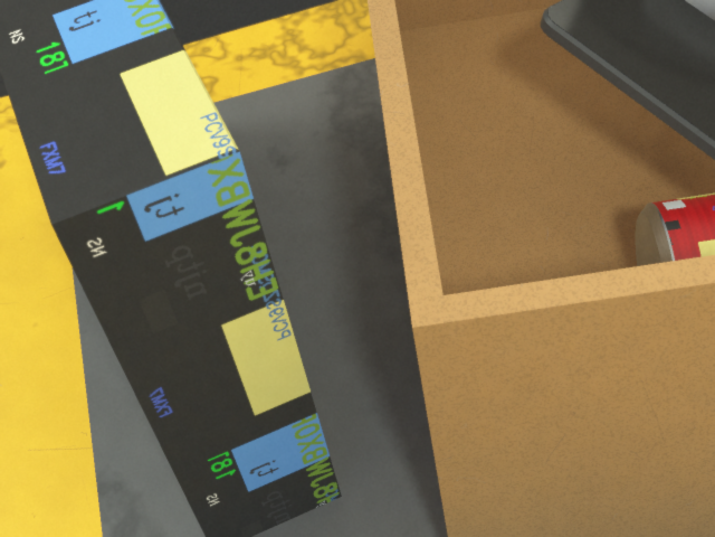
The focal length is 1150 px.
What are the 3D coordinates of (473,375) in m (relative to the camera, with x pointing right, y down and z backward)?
(0.038, 0.035, -0.374)

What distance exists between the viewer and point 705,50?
53.2cm

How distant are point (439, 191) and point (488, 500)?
23.1cm

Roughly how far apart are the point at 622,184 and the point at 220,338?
0.930ft

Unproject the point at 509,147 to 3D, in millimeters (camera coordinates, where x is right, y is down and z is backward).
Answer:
(85, -67, -641)

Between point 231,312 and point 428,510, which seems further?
point 428,510

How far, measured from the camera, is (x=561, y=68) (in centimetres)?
67.8

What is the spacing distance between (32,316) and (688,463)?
35.4 cm

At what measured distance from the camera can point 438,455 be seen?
0.408 meters

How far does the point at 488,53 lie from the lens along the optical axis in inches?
27.44

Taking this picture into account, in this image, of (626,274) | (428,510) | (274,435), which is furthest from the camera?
(428,510)

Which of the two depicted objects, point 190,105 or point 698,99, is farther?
point 698,99

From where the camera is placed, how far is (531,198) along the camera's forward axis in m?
0.613

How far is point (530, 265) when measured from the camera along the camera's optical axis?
582mm

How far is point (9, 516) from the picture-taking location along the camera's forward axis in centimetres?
53.4

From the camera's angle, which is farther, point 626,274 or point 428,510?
point 428,510

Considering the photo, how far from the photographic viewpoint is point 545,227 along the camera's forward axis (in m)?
0.598

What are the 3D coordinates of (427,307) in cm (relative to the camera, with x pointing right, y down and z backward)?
(2.2, 1.2, -35.8)

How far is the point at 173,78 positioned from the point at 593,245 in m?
0.275

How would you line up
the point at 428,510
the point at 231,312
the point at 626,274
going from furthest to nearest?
1. the point at 428,510
2. the point at 231,312
3. the point at 626,274

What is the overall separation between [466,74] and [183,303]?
1.130 feet

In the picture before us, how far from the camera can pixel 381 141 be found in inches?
26.11

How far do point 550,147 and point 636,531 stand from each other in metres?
0.246
